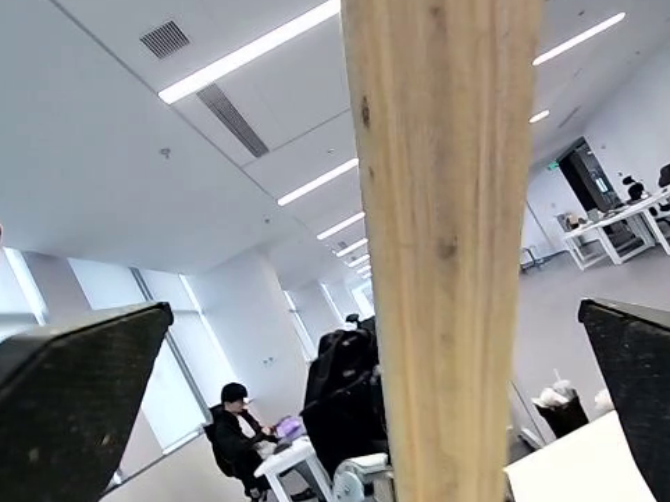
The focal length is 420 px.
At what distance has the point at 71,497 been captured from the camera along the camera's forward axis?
0.066 metres

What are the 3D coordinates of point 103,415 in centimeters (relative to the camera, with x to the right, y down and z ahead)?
(-4.0, 2.9, 7.4)

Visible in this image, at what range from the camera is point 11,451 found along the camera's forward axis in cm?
5.5

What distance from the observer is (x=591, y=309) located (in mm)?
90

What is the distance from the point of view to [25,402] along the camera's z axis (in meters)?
0.058

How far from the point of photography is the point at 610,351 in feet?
0.270

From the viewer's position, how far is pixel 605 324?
3.31 inches

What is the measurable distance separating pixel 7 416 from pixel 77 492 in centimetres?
2.1

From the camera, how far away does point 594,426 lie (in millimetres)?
723

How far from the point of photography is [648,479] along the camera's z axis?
7.3 cm

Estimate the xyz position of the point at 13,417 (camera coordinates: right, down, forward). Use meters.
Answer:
(-0.042, 0.022, 0.056)

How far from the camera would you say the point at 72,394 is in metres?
0.067

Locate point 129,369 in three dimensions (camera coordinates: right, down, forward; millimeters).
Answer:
(-40, 23, 83)
